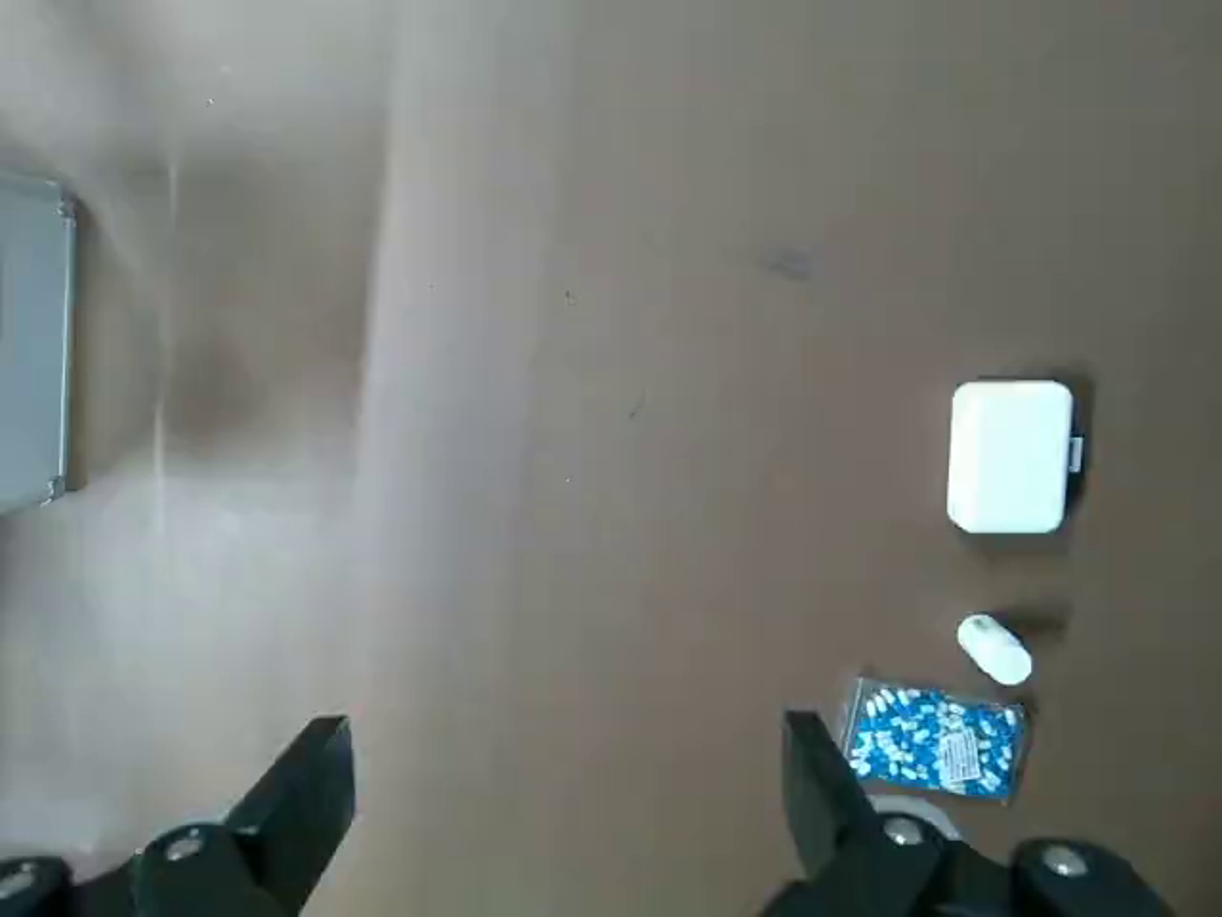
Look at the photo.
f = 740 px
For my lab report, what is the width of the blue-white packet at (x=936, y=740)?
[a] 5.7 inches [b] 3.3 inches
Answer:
b
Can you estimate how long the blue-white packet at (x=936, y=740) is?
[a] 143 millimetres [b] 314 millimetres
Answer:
a
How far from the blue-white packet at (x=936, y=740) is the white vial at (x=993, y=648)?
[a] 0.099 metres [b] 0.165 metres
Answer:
a
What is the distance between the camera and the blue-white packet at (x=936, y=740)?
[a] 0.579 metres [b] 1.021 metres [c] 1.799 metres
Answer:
a
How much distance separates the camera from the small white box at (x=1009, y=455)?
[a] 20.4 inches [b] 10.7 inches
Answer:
a
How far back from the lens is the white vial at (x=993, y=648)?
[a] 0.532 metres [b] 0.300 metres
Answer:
a
